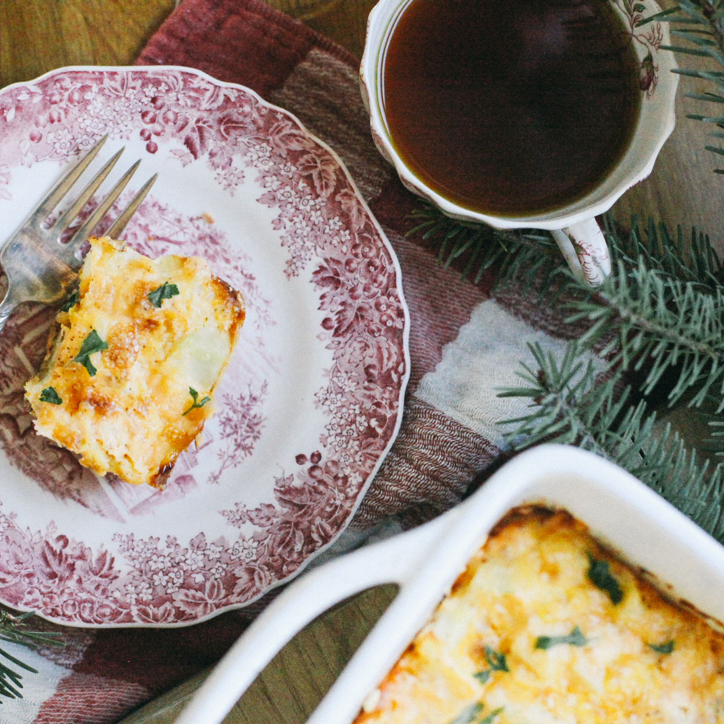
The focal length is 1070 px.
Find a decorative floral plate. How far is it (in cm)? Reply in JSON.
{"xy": [262, 396], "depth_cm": 40.7}
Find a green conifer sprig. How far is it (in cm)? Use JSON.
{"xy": [702, 342], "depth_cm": 30.9}
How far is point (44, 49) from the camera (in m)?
0.41
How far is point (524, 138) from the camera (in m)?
0.38
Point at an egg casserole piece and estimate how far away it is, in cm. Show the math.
Location: (136, 360)
Edge pixels: (90, 469), (180, 256)
Span in the image = sqrt((180 - 90)^2 + (469 - 256)^2) = 231 px
True span: about 8.2 cm
Depth = focal length * true span / span in the image = 1070 * 8.2 / 231 = 38.0 cm
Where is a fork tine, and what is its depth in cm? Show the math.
Location: (101, 209)
Edge pixels: (71, 252), (140, 159)
Span in the image = sqrt((140 - 71)^2 + (252 - 159)^2) = 116 px
True span: about 4.3 cm
Depth = focal length * true span / span in the image = 1070 * 4.3 / 116 = 39.7 cm
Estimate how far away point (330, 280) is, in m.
0.40
